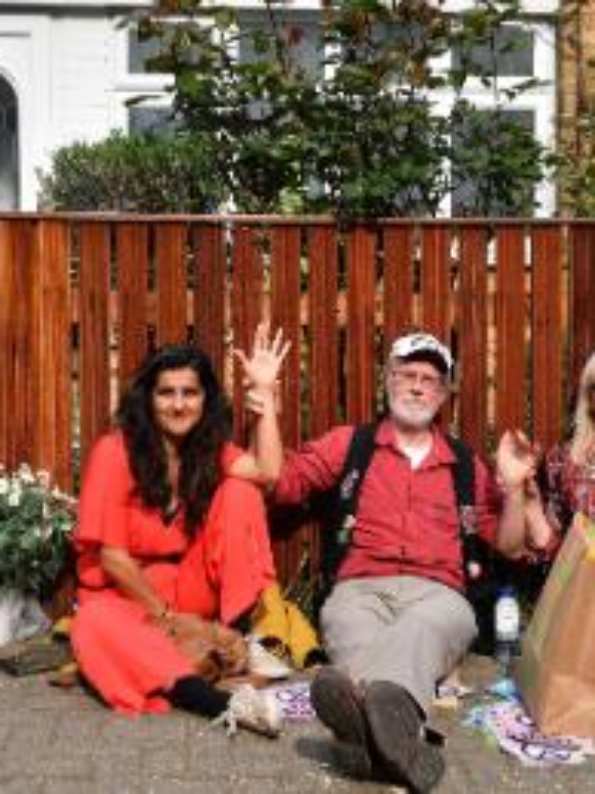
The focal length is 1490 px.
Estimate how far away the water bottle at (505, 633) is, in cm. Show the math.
Opposite edges: (506, 585), (506, 670)
Real size ≈ 32.4 cm
Size in pixels = 670 − 585 = 85 px
Distance from the camera = focal length × real size ÷ size in pixels = 1490 × 32.4 ÷ 85 = 568.0 cm
